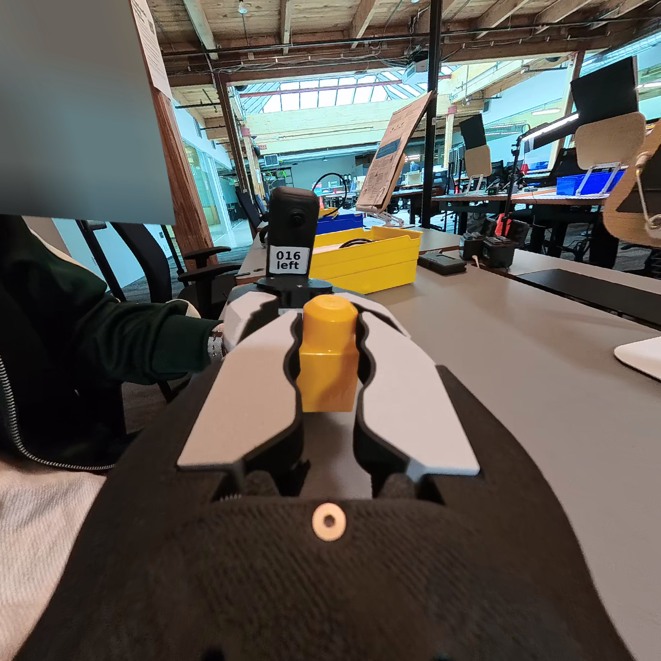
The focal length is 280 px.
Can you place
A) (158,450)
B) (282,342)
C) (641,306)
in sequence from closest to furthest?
(158,450) → (282,342) → (641,306)

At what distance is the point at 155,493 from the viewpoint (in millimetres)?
58

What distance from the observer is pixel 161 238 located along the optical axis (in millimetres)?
4829

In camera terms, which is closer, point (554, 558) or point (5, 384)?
point (554, 558)

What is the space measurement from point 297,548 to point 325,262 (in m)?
0.479

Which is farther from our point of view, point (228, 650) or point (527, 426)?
point (527, 426)

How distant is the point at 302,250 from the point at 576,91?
207.4 centimetres

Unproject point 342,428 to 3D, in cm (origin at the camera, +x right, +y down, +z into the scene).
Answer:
(1.1, 9.2, 25.9)

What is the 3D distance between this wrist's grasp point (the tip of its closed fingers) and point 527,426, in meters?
0.212

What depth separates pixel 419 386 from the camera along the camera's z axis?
0.086 m

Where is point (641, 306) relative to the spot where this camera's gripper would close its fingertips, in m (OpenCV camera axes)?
(0.440, -0.026, 0.246)

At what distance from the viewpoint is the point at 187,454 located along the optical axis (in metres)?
0.065

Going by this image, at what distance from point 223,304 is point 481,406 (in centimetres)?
110.9

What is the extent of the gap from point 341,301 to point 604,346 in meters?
0.365

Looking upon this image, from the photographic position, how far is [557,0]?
185.37 inches

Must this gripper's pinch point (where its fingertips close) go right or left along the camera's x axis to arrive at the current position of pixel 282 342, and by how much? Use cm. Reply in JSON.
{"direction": "left", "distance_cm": 1.8}

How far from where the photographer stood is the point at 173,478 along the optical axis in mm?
60

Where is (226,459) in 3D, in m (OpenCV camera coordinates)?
(-0.024, 0.030, 0.065)

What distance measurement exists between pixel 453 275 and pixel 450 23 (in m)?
7.050

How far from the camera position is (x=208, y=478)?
0.061 m

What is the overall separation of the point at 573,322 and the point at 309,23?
20.595 ft

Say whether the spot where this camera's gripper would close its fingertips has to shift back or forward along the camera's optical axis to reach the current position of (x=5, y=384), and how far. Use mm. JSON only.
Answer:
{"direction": "forward", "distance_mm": 72}

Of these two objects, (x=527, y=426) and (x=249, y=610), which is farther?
(x=527, y=426)

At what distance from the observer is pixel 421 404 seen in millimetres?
80

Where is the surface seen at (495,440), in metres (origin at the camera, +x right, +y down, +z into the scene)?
(0.042, 0.028, 0.070)

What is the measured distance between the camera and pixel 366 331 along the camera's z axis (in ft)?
0.371

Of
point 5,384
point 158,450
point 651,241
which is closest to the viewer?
point 158,450
